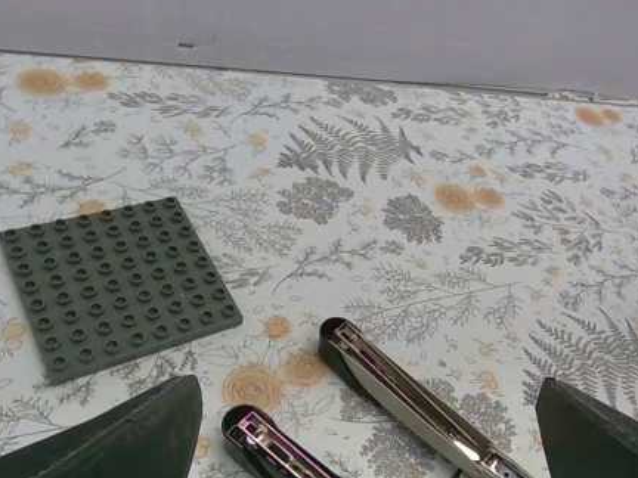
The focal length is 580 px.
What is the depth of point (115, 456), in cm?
10.0
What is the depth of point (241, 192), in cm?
49.3
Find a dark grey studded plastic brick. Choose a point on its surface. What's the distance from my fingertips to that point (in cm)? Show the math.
Where the fingertips would meet: pixel (369, 392), depth ≈ 14.9 cm
Dark grey studded plastic brick: pixel (118, 286), depth ≈ 39.5 cm
Ahead = object depth - fingertip depth = 39.5 - 14.9 = 24.6 cm
Right of the fingertips ≈ -17.4 cm
Down from the fingertips ≈ -4.2 cm
Distance = √(ahead² + right² + down²) = √(24.6² + (-17.4)² + (-4.2)²) = 30.4 cm
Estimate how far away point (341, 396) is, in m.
0.405
